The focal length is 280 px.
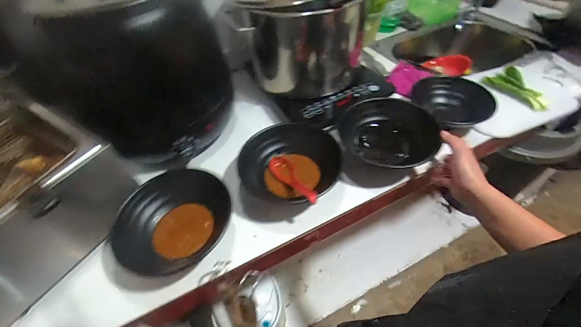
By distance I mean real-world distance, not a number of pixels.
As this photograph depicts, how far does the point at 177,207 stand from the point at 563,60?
3.396 feet

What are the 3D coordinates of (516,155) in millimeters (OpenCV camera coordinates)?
(802, -29, 982)

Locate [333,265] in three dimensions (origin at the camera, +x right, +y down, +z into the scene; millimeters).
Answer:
(202, 476, 1297)

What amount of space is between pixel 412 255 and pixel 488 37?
942 millimetres

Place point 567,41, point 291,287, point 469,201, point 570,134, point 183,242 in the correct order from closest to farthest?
point 469,201 → point 183,242 → point 567,41 → point 570,134 → point 291,287

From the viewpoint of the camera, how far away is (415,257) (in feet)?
4.197

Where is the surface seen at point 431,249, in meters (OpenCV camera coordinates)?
(0.667, 0.403, 1.305)

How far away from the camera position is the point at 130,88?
0.470 meters

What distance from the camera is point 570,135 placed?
3.066ft

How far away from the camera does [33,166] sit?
53.3cm

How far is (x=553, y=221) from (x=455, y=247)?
1.669 feet

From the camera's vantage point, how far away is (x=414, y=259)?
1.281 metres

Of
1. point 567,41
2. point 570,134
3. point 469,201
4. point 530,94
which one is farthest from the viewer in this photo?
point 570,134

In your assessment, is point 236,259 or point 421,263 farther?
point 421,263

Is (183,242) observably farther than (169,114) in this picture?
No

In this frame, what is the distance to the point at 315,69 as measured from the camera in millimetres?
748

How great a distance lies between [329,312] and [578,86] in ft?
3.623

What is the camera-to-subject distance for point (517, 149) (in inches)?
37.89

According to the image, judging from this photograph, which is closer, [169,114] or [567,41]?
[169,114]

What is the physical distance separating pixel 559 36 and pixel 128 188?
1.175 m

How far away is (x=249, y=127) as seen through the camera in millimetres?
772

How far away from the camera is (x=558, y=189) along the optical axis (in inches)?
55.81

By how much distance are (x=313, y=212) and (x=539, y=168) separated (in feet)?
3.343
